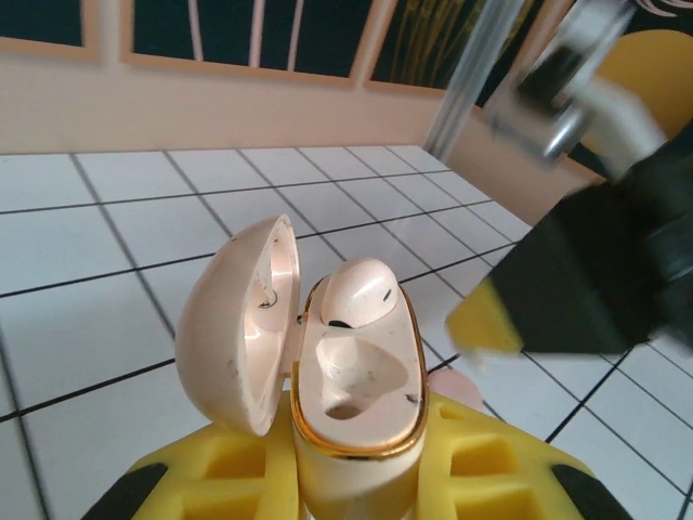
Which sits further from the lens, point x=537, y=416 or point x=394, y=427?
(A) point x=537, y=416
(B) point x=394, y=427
A
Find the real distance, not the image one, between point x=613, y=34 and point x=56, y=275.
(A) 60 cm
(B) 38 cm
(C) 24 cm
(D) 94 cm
B
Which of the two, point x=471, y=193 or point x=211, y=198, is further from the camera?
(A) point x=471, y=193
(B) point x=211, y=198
A
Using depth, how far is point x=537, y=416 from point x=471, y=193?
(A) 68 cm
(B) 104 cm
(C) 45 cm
C
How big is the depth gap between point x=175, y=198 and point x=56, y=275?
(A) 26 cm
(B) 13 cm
B
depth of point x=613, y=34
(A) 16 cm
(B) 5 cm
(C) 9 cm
A
